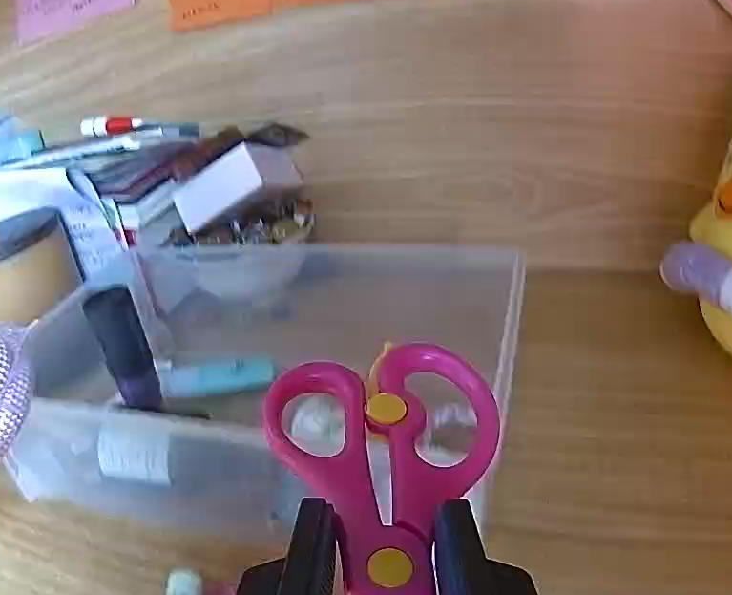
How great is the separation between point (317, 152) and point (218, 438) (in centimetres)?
29.8

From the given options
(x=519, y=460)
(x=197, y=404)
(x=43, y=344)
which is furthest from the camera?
(x=197, y=404)

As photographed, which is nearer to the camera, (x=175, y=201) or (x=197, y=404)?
(x=197, y=404)

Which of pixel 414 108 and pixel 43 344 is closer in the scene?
pixel 43 344

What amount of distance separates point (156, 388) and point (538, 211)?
0.292 m

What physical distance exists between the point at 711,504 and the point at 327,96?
36.8 cm

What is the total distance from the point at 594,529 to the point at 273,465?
0.139 m

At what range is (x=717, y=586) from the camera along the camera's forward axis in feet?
0.610

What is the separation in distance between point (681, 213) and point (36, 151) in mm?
565

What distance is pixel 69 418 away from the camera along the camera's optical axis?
0.745 feet

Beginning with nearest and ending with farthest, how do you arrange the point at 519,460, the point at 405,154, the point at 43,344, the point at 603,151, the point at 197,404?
the point at 519,460 < the point at 43,344 < the point at 197,404 < the point at 603,151 < the point at 405,154

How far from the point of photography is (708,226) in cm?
29.8

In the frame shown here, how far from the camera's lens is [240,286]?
1.271 ft

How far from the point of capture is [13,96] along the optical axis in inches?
19.69

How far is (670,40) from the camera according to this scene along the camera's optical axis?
334mm

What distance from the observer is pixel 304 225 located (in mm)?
422

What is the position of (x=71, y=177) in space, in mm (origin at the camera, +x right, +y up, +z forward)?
(-198, 86, 360)

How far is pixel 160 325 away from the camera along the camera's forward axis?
396mm

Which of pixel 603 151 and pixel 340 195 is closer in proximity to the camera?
pixel 603 151

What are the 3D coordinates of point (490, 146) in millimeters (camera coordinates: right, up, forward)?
(88, 111, 412)

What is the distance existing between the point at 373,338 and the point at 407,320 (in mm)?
30

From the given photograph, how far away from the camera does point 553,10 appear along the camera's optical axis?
0.352 meters

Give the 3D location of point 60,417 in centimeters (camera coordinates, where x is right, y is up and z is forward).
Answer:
(-13.4, -4.9, 22.9)
